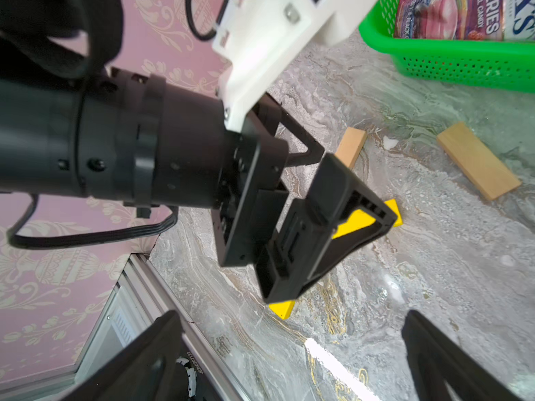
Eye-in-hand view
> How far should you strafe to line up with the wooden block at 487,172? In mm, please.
Right 212 millimetres.
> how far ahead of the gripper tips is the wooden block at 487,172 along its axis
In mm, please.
Around 170 millimetres.
